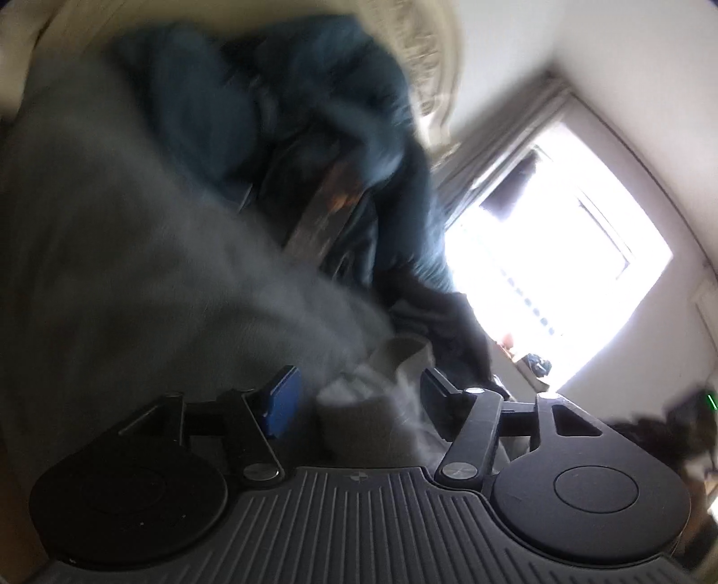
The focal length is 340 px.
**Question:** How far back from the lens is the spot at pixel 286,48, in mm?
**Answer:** 467 millimetres.

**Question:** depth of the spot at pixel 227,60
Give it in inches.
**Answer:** 16.5 inches.

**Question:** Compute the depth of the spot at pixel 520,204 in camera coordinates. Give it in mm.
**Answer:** 2389 millimetres.

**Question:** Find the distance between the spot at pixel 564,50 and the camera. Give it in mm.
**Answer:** 1709 millimetres.

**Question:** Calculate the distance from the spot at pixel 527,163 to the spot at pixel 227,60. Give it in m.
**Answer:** 2.514 metres.

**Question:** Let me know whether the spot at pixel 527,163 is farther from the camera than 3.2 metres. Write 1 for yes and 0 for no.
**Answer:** 0

